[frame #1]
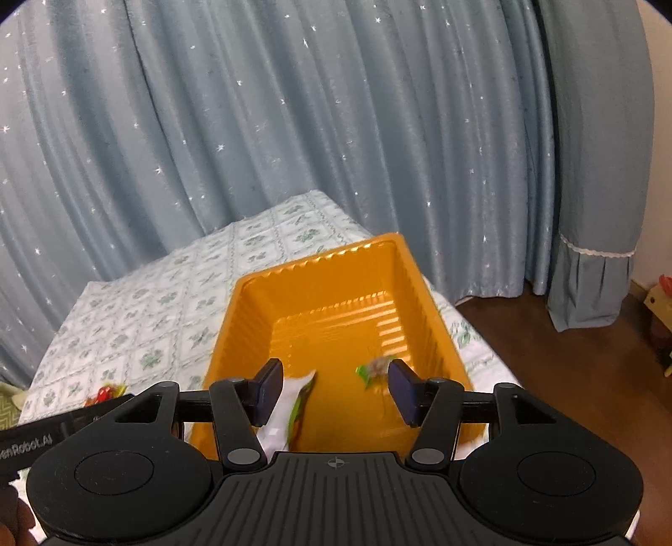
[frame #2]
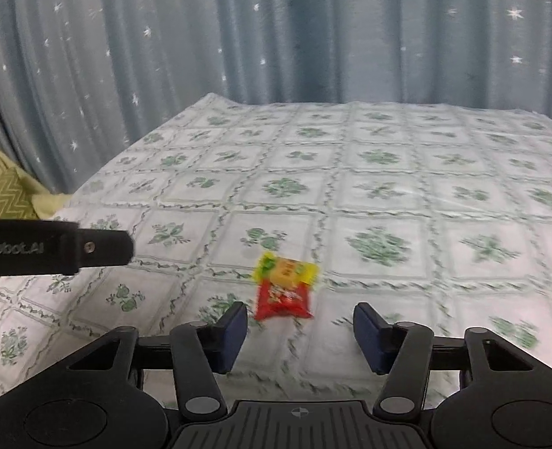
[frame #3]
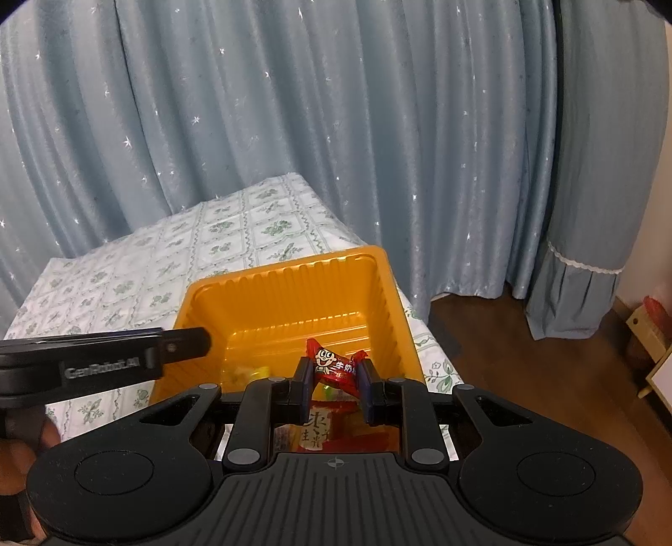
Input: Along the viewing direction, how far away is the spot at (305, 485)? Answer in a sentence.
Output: The photo places the spot at (305, 485) at a depth of 49 millimeters.
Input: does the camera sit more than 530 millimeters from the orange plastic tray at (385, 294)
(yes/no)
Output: No
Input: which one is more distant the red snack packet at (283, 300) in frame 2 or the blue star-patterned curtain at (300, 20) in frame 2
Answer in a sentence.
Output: Comparing how far the red snack packet at (283, 300) in frame 2 and the blue star-patterned curtain at (300, 20) in frame 2 are from the camera, the farther is the blue star-patterned curtain.
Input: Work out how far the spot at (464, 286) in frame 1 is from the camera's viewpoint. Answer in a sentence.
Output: The z-distance from the camera to the spot at (464, 286) in frame 1 is 1322 millimeters.
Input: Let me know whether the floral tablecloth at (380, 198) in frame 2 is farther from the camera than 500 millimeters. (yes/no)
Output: No
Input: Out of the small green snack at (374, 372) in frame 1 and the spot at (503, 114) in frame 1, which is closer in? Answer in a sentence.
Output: Of the small green snack at (374, 372) in frame 1 and the spot at (503, 114) in frame 1, nearest the camera position is the small green snack at (374, 372) in frame 1.
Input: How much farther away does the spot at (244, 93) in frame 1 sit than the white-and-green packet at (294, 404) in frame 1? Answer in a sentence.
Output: How much farther the spot at (244, 93) in frame 1 is than the white-and-green packet at (294, 404) in frame 1 from the camera: 417 millimeters.
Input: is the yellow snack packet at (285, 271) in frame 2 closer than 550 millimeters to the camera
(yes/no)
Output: Yes
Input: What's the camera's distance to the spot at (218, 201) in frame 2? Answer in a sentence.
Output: The z-distance from the camera to the spot at (218, 201) in frame 2 is 358 millimeters.
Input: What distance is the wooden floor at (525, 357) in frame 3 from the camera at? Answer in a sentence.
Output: The distance from the camera to the wooden floor at (525, 357) in frame 3 is 1076 millimeters.
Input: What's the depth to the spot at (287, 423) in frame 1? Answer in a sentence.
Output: The z-distance from the camera to the spot at (287, 423) in frame 1 is 247 millimeters.
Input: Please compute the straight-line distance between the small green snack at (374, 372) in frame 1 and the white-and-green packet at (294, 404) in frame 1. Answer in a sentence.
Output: A straight line from the small green snack at (374, 372) in frame 1 to the white-and-green packet at (294, 404) in frame 1 would be 80 millimeters long.
